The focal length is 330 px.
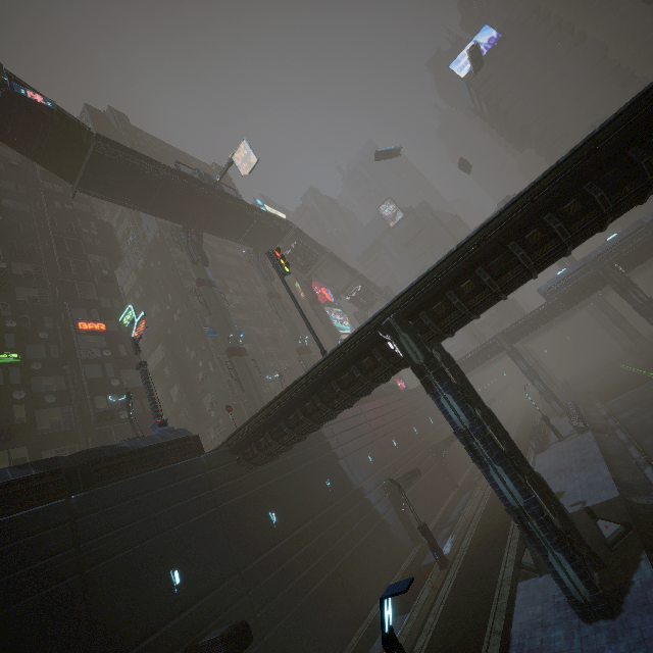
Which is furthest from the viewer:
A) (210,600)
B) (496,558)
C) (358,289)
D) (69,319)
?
(358,289)

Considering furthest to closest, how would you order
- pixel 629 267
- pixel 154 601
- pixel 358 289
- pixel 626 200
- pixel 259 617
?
1. pixel 358 289
2. pixel 629 267
3. pixel 259 617
4. pixel 154 601
5. pixel 626 200

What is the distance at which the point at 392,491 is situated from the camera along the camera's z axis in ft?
88.2

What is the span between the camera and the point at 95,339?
28.7 m

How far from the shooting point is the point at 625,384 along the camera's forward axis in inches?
1690

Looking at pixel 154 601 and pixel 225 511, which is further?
pixel 225 511

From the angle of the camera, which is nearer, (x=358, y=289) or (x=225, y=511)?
(x=225, y=511)

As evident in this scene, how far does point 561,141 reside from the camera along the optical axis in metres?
61.5

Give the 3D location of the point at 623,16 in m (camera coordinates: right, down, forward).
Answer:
(65.02, -67.69, 71.38)

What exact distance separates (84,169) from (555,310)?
5086 cm

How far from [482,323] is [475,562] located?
180 ft

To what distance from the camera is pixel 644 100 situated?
972 cm

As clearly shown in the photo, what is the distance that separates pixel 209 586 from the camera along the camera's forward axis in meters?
14.8

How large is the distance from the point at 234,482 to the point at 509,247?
17937 millimetres

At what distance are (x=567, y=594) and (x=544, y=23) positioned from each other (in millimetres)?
93158

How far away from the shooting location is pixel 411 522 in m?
26.1

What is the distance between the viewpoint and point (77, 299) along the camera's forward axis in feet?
97.5

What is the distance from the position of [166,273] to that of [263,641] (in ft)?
129

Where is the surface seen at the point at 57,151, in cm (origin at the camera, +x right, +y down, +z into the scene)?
(-2198, -1430, 2669)

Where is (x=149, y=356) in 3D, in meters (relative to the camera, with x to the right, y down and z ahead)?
(-22.50, 3.83, 41.50)

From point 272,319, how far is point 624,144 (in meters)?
46.7

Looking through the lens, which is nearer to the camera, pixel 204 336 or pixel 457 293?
pixel 457 293

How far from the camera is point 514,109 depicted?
66.2 m
